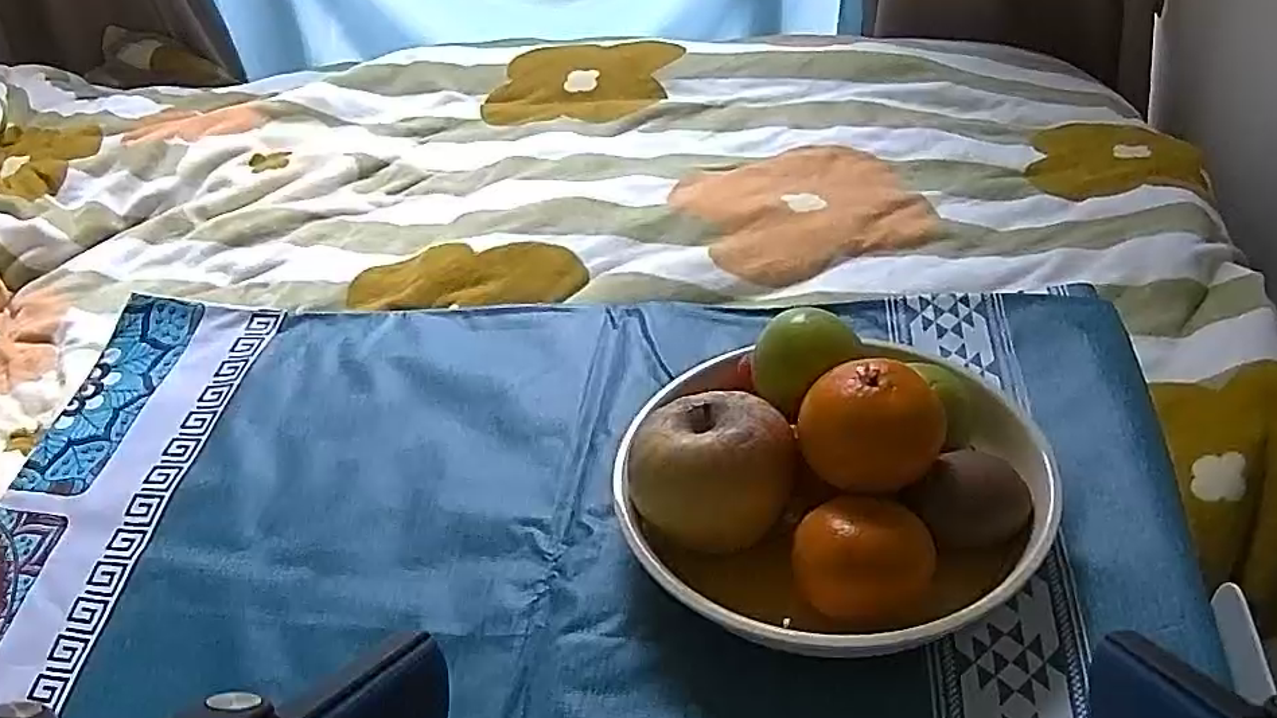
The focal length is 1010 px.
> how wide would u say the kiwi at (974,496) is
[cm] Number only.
4.8
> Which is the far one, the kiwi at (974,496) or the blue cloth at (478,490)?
blue cloth
